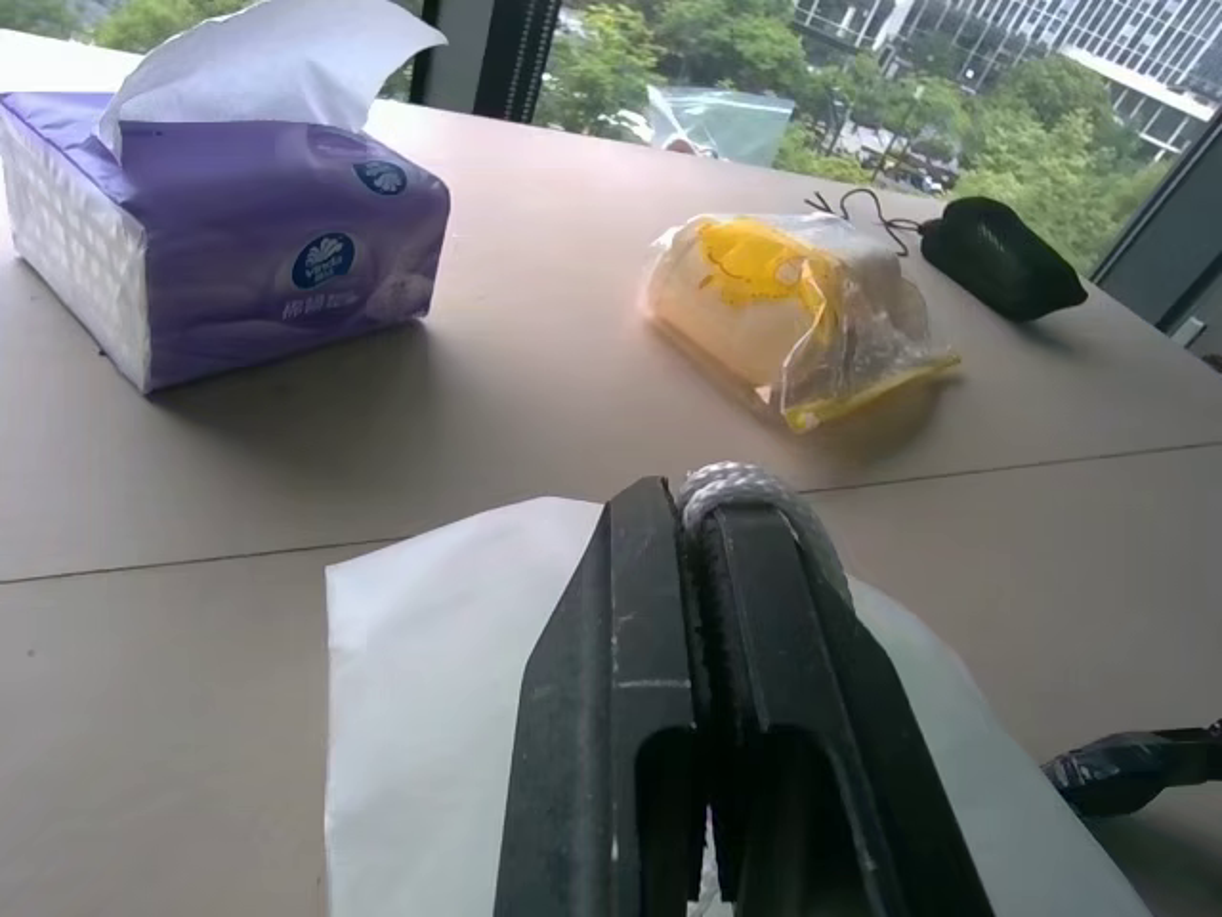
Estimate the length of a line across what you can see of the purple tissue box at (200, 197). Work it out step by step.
Real size: about 13.3 cm
Edges: (16, 249), (384, 147)
Size in the image = sqrt((384 - 16)^2 + (249 - 147)^2) = 382 px
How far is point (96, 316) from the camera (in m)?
0.243
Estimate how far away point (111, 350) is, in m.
0.243
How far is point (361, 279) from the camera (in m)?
0.275
